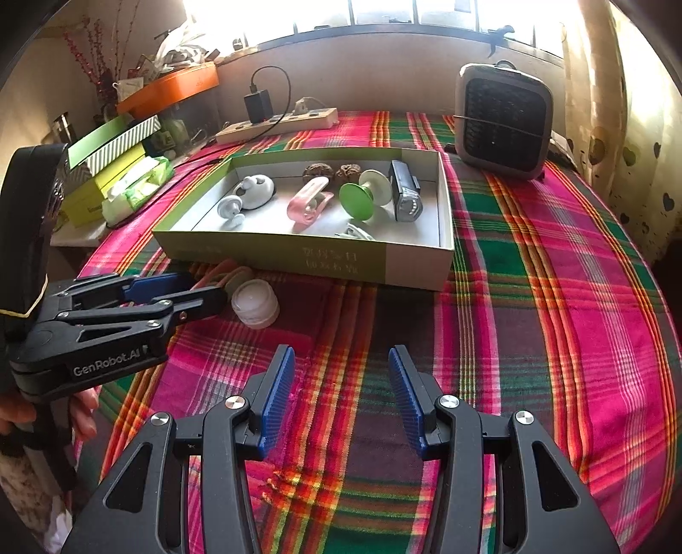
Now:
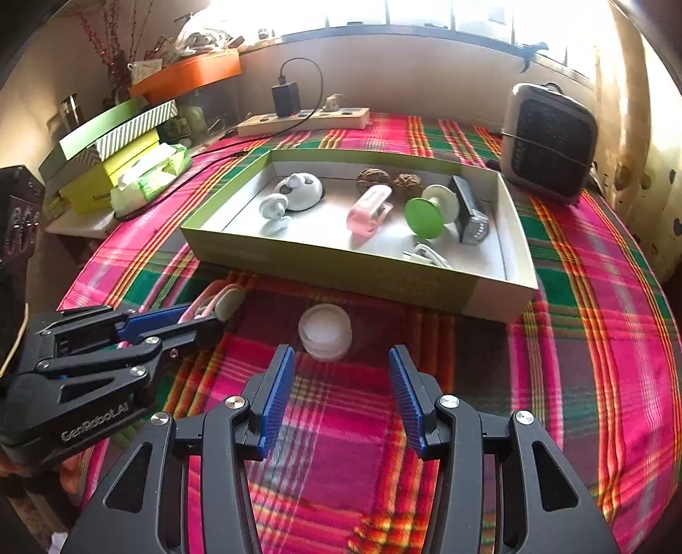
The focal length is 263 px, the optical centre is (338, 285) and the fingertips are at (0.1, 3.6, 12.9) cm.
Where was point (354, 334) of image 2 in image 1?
[280, 305]
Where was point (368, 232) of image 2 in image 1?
[308, 219]
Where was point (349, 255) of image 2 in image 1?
[283, 238]
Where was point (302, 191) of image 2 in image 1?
[255, 191]
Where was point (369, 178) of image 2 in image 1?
[312, 172]
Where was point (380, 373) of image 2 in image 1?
[302, 339]
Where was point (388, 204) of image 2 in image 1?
[329, 193]
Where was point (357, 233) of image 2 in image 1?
[298, 222]
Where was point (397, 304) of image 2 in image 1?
[328, 279]
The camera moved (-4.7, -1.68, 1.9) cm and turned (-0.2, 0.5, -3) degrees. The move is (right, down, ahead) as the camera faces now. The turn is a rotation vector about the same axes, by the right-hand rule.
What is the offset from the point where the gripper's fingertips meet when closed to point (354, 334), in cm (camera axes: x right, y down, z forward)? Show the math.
In image 1: (280, 305)
Lens distortion: small
Without the rotation = (280, 305) rotated by (0.2, -0.5, 3) degrees = (277, 301)
Shift in x = 277 - 354 = -77 px
Pixels from centre = 277 - 338 = -61 px
Depth = (focal length * move right - pixels from centre * move ahead) / shift = (263 * (-4.7) - (-61) * 1.9) / (-77) = (-1236.1 - (-115.9)) / (-77) = -1120.2 / (-77) = 14.5 cm
Right of the camera = (x - centre x) * depth / focal length = (354 - 338) * 14.5 / 263 = 0.9 cm
Down from the camera = (y - centre y) * depth / focal length = (334 - 285) * 14.5 / 263 = 2.7 cm
Offset = (right, down, depth) - fingertips = (0.9, 2.7, 14.5) - (0.1, 3.6, 12.9) = (0.8, -0.9, 1.6) cm
Between the fingers? no
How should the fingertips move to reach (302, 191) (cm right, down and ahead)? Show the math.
In image 1: (255, 191)
Lens distortion: too large to triangulate
Depth ~ 21.9 cm
Right of the camera ~ -3.2 cm
Down from the camera ~ -8.3 cm
Offset = (right, down, depth) - fingertips = (-3.2, -8.3, 21.9) - (0.1, 3.6, 12.9) = (-3.3, -11.9, 9.0) cm
Between the fingers? no
